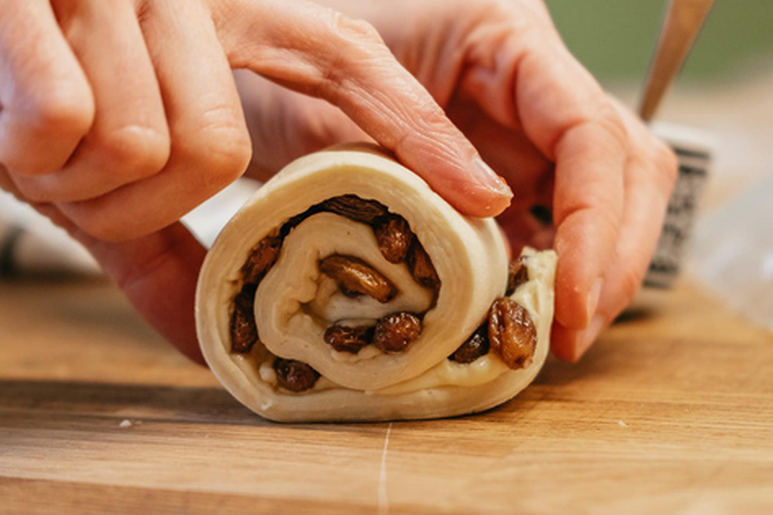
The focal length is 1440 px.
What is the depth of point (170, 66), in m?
0.256
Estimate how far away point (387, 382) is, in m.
0.279
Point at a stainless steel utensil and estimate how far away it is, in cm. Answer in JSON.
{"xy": [687, 8], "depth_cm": 34.0}
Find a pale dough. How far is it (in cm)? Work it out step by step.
Location: (323, 305)
Edge pixels: (199, 279), (548, 325)
Apparent span = sqrt((548 - 199)^2 + (325 - 279)^2) = 352 px
Real span: about 6.8 cm
Distance from the camera = focal length * real span / apparent span = 1440 * 6.8 / 352 = 27.8 cm
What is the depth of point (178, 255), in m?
0.314
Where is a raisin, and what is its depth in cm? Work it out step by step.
Location: (357, 277)
Edge pixels: (320, 261), (397, 294)
Apparent span = sqrt((397 - 320)^2 + (294 - 261)^2) = 84 px
Real span: about 1.6 cm
Distance from the camera = focal length * real span / apparent span = 1440 * 1.6 / 84 = 27.4 cm
